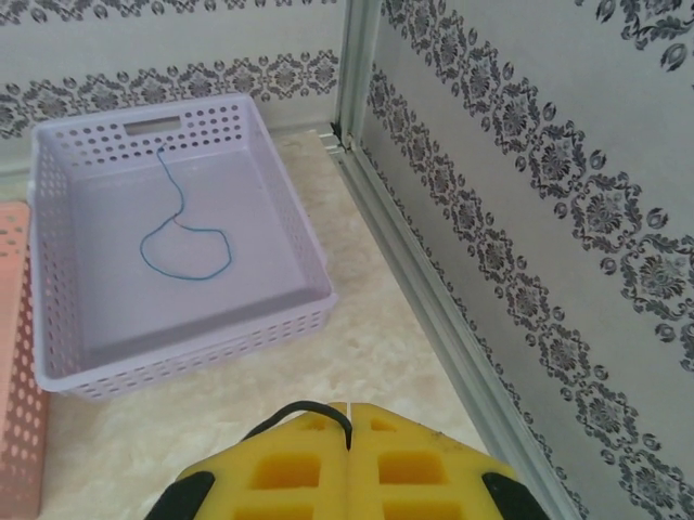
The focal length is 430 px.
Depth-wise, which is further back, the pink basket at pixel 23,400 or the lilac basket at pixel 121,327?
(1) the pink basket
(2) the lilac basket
2

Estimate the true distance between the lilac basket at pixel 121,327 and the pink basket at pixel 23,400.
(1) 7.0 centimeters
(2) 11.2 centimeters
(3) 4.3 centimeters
2

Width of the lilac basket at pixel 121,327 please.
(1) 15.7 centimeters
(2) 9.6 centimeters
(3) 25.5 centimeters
3

